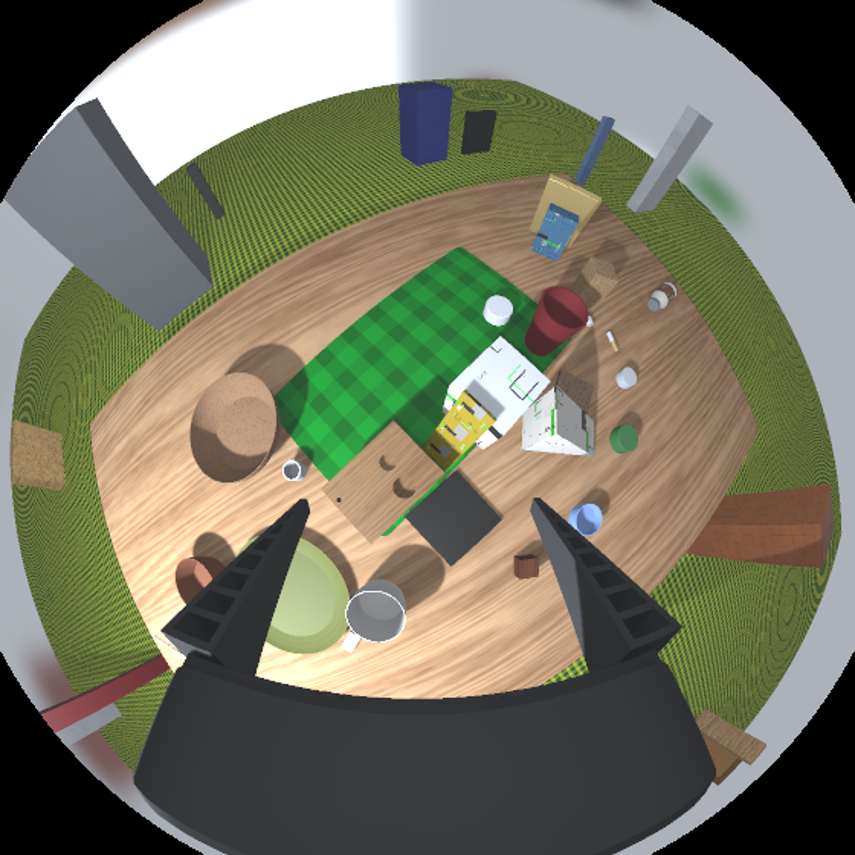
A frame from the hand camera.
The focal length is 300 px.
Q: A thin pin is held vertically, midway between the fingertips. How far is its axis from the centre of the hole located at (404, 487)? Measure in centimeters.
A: 2.2 cm
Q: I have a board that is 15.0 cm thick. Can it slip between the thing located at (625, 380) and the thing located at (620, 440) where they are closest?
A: No
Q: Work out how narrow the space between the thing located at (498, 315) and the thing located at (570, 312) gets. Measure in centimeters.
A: 3.6 cm
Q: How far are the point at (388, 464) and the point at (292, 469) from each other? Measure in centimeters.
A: 17.6 cm
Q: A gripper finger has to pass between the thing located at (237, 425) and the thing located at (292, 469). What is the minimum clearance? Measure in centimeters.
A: 2.3 cm
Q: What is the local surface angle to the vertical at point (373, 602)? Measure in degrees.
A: 90 deg
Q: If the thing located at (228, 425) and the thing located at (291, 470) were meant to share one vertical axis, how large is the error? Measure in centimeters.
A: 11.9 cm
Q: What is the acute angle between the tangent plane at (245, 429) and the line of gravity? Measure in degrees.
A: 90 deg
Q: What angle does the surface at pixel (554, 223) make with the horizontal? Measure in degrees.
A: 89 deg
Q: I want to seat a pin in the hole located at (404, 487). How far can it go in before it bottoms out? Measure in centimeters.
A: 1.0 cm
